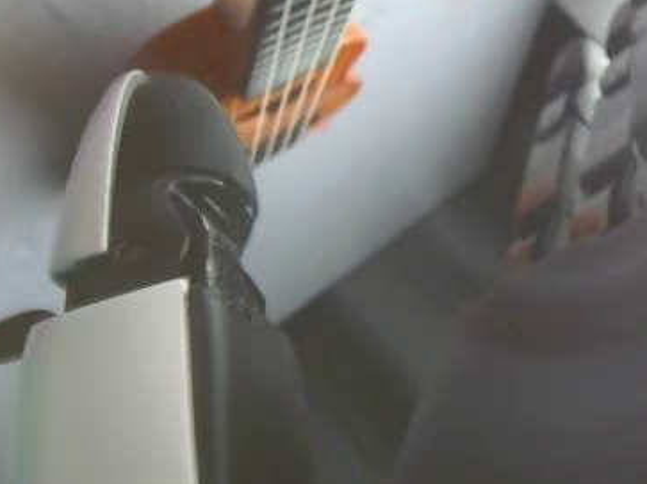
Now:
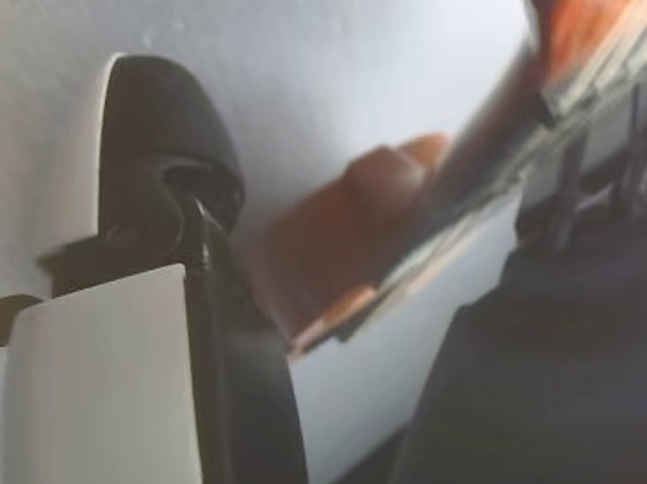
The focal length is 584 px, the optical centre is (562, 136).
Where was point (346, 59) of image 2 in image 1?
out of view
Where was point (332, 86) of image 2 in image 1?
out of view
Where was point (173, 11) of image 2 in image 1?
out of view
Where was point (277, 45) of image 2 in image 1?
out of view
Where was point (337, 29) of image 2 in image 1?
out of view
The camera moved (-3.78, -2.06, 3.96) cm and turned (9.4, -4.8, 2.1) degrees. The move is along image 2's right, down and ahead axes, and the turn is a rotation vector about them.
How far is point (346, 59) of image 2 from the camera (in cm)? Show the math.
Same point in image 1: out of view, so can't triangulate
Depth by eye ~ 21.9 cm
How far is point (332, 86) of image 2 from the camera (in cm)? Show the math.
Same point in image 1: out of view, so can't triangulate
Depth by eye ~ 22.3 cm
